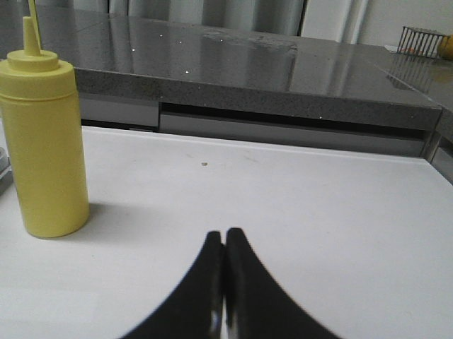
How far should I advance the hand so its fingertips are level with the bottle at column 38, row 91? Use m. Roughly is fine. Answer in JSON. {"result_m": 0.18}
L/R offset to the bottle at column 38, row 91 from the tips? Use m. Roughly is fine. Answer in JSON. Positive means left. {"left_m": 0.15}
